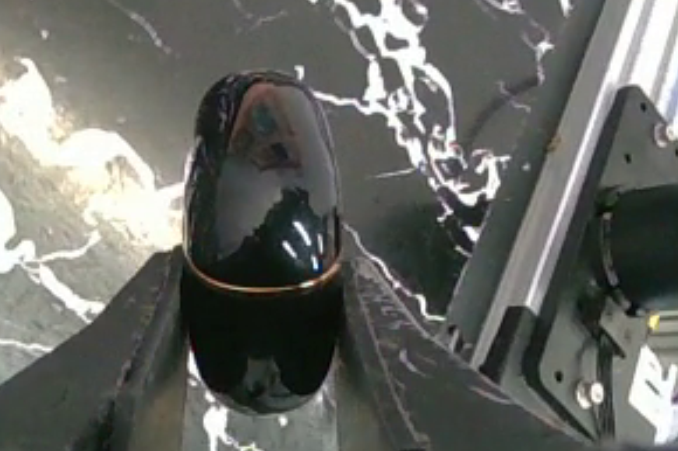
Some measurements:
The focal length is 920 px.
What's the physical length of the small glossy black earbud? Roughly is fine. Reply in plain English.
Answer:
I'd put the small glossy black earbud at 5 centimeters.
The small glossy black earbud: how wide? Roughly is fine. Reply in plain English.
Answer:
I'd say 2 centimeters.
